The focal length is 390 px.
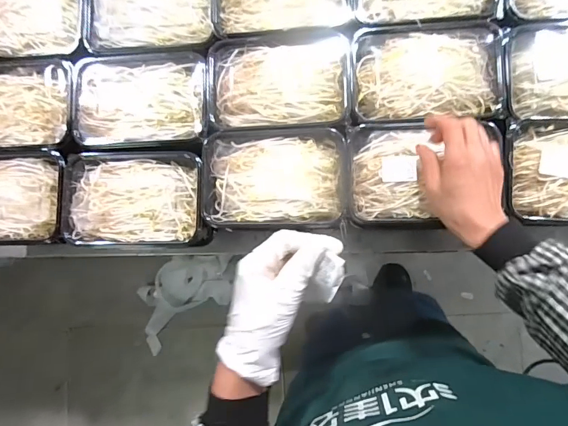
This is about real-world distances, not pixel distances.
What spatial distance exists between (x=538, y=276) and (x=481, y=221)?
71 mm

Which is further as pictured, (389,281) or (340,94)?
(389,281)

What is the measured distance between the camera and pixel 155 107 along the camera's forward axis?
53.5cm

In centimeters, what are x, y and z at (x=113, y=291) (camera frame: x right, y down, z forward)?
(-68.1, 31.2, 157.2)

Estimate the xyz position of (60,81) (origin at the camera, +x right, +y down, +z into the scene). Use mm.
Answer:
(-308, -180, 556)

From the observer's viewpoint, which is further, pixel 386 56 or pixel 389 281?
pixel 389 281

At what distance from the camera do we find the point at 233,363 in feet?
1.05

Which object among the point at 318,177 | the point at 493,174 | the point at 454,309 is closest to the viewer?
the point at 493,174

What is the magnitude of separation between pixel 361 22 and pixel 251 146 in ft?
0.69

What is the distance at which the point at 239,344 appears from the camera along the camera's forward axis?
0.32m

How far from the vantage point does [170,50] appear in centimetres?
54.4

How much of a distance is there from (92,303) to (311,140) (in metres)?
1.35

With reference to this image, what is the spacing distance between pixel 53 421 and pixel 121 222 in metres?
1.33

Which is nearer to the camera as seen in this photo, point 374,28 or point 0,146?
point 374,28

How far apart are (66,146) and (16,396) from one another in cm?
138.7

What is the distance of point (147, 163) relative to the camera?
20.60 inches

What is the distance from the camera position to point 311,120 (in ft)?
1.66

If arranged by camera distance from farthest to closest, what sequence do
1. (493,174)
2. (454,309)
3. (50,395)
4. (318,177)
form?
1. (50,395)
2. (454,309)
3. (318,177)
4. (493,174)

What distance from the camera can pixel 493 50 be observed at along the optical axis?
1.566ft

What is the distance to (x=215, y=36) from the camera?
20.75 inches

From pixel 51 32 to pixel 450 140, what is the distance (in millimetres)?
550

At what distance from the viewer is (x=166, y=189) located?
0.52 m

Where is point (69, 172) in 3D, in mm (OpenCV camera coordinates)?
(-284, -53, 529)
